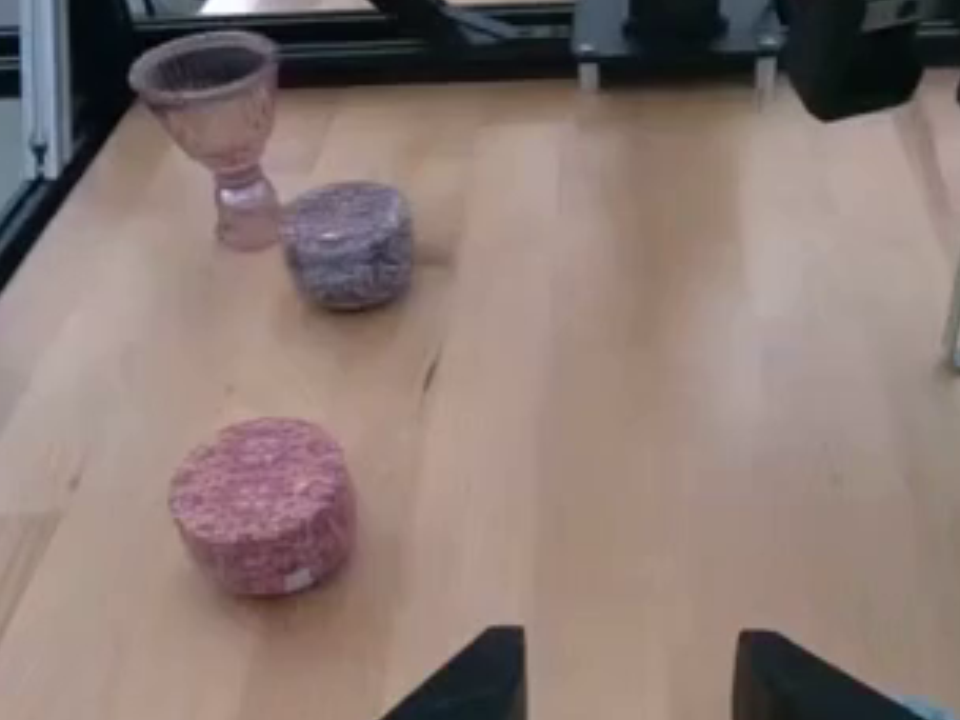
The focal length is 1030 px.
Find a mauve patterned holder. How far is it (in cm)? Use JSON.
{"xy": [348, 241], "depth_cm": 46.0}
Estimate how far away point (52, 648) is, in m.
0.359
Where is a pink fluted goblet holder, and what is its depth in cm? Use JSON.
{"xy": [203, 80], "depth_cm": 50.5}
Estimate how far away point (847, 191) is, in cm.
53.7
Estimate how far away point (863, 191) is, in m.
0.536
